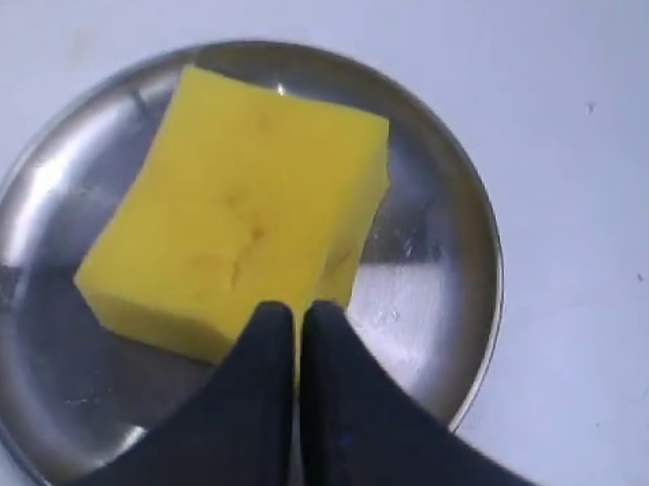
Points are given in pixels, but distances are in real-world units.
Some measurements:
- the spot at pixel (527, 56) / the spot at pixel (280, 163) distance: 18.2 cm
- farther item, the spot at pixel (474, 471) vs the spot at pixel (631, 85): the spot at pixel (631, 85)
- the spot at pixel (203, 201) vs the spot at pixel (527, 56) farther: the spot at pixel (527, 56)
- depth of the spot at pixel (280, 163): 30.4 cm
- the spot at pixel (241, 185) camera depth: 30.0 cm
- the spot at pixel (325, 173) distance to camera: 30.2 cm
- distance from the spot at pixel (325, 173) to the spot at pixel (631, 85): 20.1 cm
